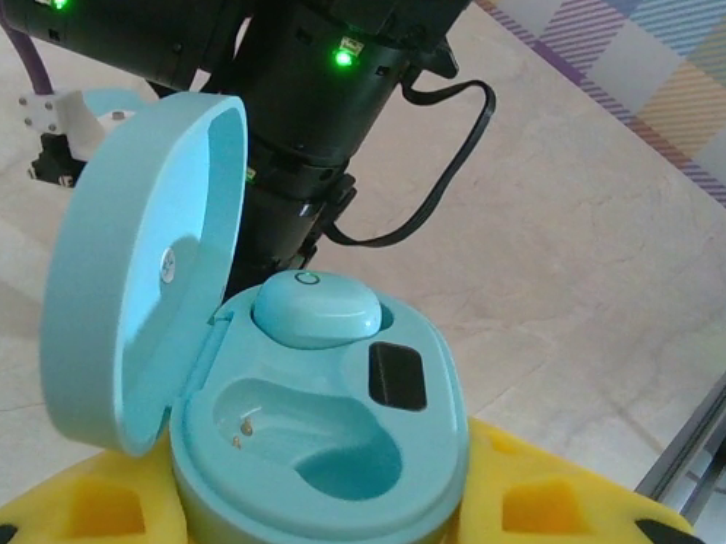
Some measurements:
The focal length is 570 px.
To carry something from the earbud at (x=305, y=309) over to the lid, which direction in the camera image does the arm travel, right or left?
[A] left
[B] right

[A] left

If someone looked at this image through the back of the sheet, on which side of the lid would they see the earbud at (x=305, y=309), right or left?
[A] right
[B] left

[B] left

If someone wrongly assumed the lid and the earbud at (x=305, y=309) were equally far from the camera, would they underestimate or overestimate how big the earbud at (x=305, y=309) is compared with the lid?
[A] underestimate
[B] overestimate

[A] underestimate

